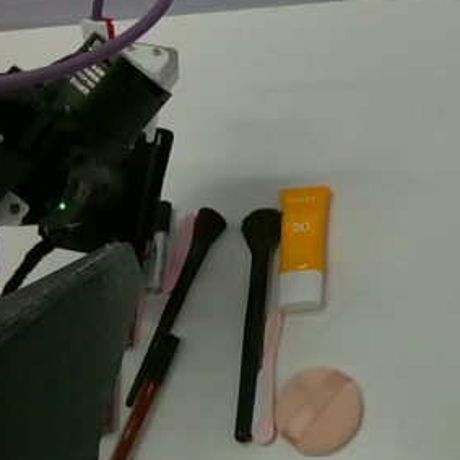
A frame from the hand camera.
To push the pink round compact out of the shot without it ever being centred, should the camera turn left or right? -> left
Treated as a south-up map, would the pink round compact lie to the south of the tube? -> no
